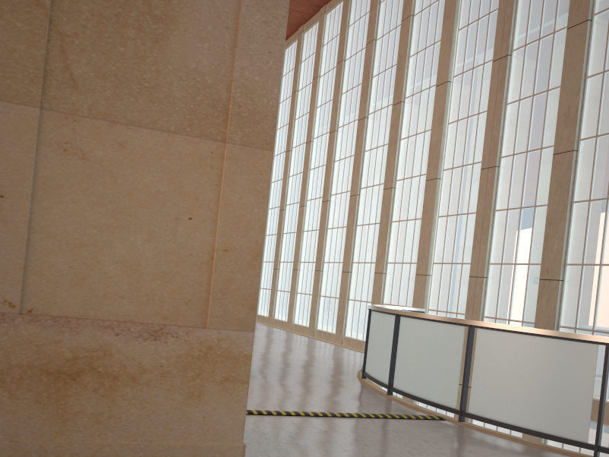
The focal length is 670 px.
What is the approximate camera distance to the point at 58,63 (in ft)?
23.0

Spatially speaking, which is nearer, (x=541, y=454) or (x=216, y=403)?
(x=216, y=403)

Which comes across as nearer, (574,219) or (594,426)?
(594,426)

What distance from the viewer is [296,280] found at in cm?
3629

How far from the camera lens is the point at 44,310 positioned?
6.82 metres

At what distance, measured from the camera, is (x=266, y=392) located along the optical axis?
40.2 feet

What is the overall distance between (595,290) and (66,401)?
46.2ft

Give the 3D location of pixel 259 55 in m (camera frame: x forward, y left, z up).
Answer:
(7.76, 0.50, 1.93)

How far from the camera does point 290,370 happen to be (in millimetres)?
15869

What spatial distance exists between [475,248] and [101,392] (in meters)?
16.6

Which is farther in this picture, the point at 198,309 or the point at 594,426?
the point at 594,426

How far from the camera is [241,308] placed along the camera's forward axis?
24.7 feet

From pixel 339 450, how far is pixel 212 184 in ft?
12.1

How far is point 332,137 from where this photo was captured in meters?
34.1

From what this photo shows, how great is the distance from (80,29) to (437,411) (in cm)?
1876

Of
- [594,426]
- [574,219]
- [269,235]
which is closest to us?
[594,426]

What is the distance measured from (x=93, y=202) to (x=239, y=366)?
2374 millimetres

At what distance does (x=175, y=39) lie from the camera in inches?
293

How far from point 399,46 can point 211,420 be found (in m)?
23.9

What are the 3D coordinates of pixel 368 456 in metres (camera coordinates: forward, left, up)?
(8.15, -0.80, -2.84)

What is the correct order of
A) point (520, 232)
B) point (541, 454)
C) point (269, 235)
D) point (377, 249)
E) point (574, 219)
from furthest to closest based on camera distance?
point (269, 235)
point (377, 249)
point (520, 232)
point (574, 219)
point (541, 454)

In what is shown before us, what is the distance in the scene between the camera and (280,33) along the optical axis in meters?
7.86

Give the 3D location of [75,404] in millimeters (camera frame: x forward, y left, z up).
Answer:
(6842, 2374, -1826)
